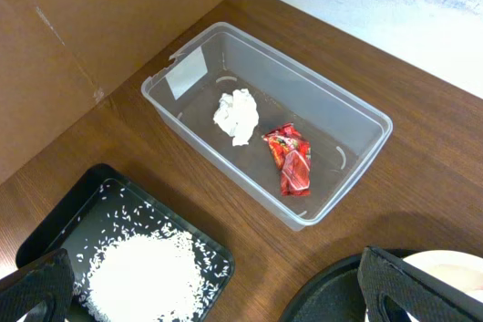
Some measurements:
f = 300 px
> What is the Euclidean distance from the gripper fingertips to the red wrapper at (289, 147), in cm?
roughly 37.3 centimeters
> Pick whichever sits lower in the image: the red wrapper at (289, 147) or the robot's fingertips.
the robot's fingertips
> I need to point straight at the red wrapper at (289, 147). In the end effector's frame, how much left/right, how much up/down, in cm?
right 10.5 centimeters and down 11.0 centimeters
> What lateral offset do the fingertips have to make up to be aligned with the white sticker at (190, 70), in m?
left 0.050 meters
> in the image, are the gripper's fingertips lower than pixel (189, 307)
no
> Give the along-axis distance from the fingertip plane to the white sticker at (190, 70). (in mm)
roughly 446 millimeters
